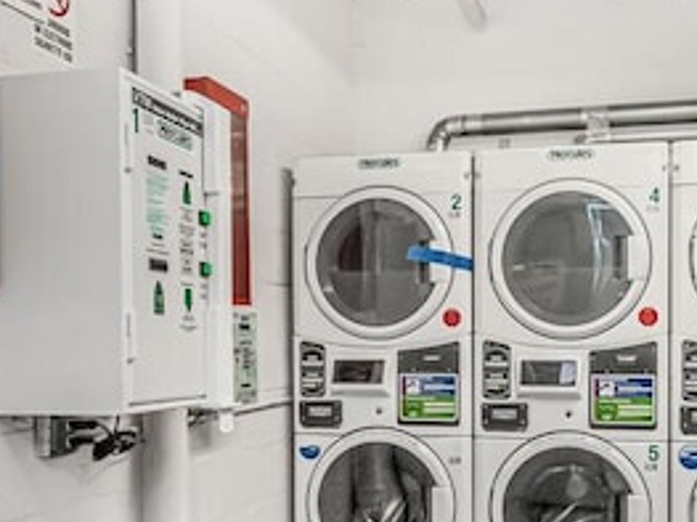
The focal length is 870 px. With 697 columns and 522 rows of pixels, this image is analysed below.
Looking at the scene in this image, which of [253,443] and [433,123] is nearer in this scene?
[253,443]

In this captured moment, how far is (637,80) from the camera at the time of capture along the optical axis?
401cm

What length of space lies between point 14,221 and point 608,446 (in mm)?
2107

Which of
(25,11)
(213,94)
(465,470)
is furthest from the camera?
(465,470)

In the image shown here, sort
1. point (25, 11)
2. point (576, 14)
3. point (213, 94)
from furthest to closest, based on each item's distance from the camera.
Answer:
point (576, 14), point (213, 94), point (25, 11)

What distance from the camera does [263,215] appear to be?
325cm

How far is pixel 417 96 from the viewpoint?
169 inches

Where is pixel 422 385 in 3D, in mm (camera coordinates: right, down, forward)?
(280, 468, 3179)

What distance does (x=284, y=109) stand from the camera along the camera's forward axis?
350cm

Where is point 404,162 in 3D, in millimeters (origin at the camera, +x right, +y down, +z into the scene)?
(215, -353, 3282)

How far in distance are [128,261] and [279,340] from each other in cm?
160

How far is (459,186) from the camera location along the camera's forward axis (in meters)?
3.20

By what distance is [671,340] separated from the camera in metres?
2.97

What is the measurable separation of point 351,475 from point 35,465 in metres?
1.60

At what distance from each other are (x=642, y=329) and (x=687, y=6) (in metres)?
1.75

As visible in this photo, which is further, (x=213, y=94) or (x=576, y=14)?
(x=576, y=14)

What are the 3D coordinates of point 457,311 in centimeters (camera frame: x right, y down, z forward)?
(40, 19, 317)

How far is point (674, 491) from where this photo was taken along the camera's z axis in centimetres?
292

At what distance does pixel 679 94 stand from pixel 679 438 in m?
1.76

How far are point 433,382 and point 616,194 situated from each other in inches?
36.9

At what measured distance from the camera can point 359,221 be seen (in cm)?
335

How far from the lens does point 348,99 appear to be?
4327mm
